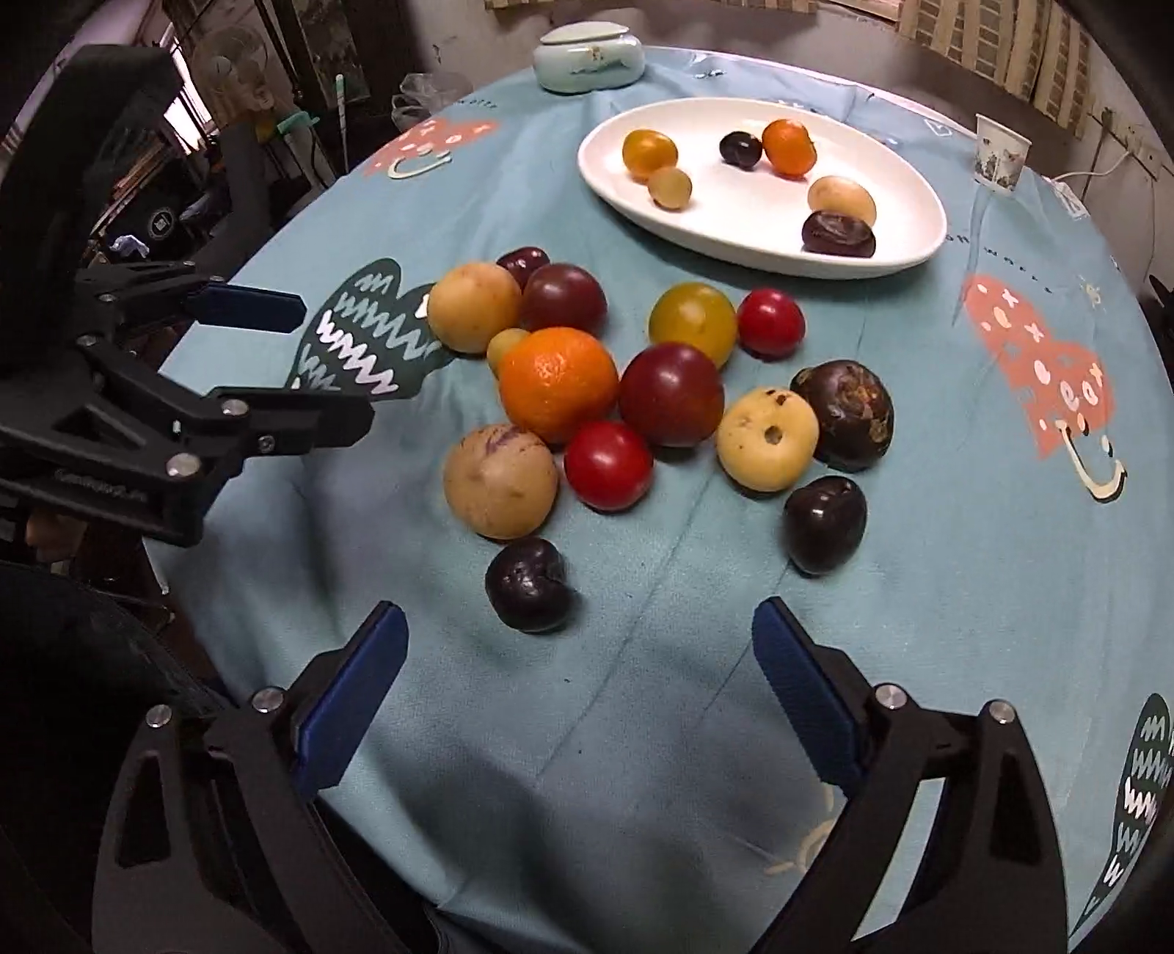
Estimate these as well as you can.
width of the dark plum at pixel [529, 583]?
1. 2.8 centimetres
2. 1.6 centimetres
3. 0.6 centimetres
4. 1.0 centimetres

1

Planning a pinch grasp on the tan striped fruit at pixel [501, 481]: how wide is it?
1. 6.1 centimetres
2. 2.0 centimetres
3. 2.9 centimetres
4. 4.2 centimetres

4

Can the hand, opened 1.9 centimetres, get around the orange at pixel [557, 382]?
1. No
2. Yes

1

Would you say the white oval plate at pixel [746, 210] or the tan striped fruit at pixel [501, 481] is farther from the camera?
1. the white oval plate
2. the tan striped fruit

1

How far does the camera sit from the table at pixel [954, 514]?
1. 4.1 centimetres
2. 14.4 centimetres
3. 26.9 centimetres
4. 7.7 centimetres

2

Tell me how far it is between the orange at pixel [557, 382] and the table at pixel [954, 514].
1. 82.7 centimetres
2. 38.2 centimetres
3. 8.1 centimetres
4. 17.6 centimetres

4

